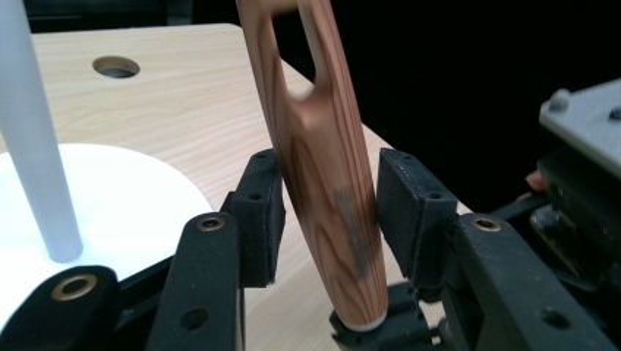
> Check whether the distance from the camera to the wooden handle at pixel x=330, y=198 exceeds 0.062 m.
Yes
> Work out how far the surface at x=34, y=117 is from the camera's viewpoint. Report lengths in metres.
0.140 m
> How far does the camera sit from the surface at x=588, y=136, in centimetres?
10.5 cm
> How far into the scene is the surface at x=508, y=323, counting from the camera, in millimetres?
52 mm
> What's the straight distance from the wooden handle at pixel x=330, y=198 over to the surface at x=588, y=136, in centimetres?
9.0 cm
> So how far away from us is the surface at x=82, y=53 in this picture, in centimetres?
38.1 cm
